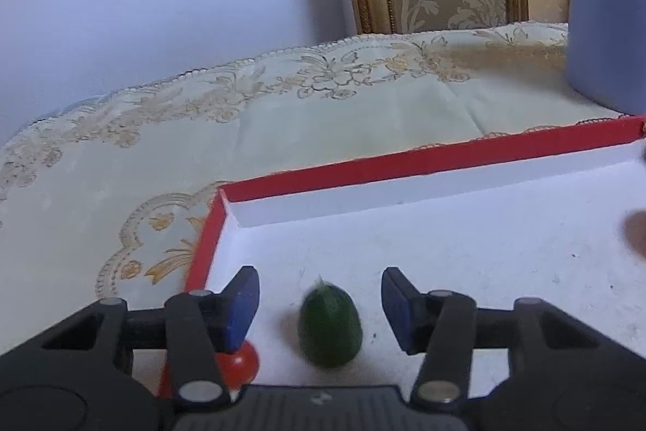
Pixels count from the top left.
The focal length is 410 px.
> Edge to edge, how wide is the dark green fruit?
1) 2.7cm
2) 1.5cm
1)
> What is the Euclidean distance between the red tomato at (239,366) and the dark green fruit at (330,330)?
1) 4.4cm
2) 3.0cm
1)
